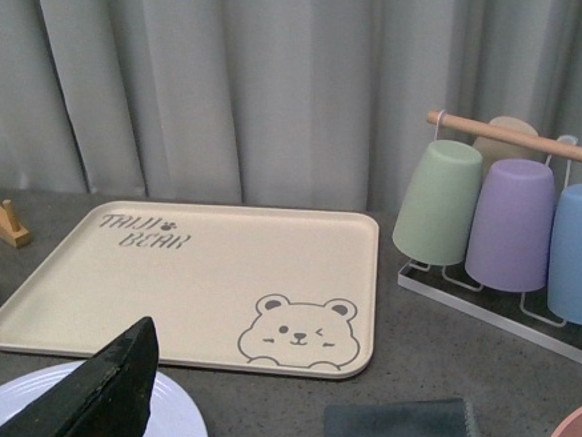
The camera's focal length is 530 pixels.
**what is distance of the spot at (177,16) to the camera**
611 mm

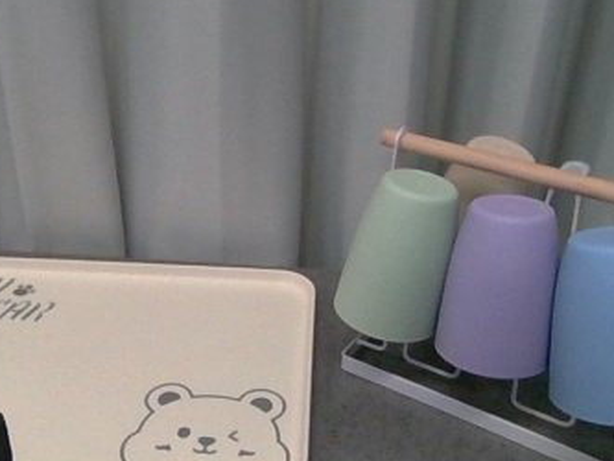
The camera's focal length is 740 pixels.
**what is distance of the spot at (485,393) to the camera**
543 mm

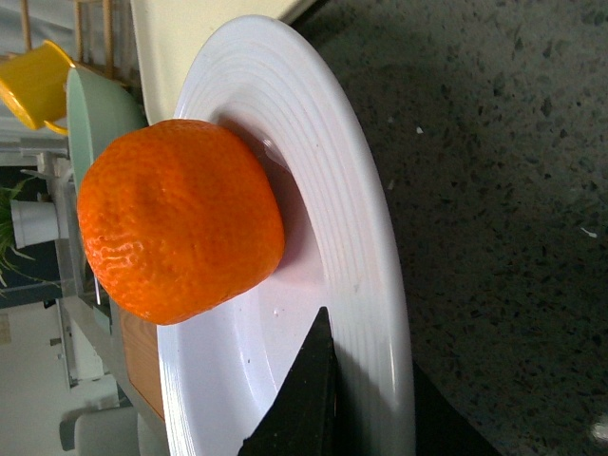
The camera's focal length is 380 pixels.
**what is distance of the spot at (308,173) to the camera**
88 mm

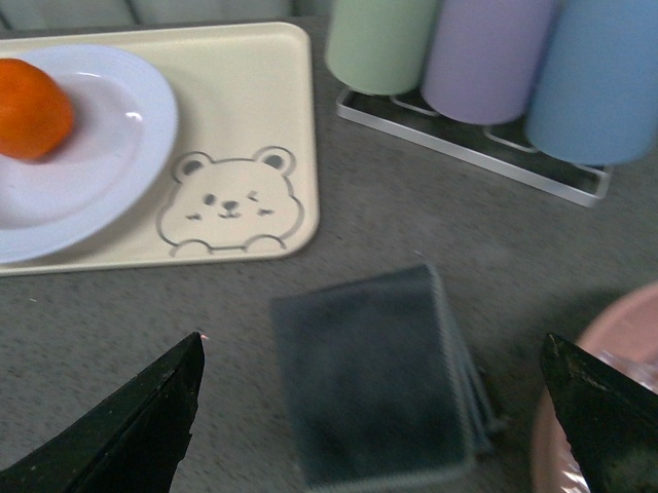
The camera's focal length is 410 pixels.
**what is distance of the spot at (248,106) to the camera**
380 mm

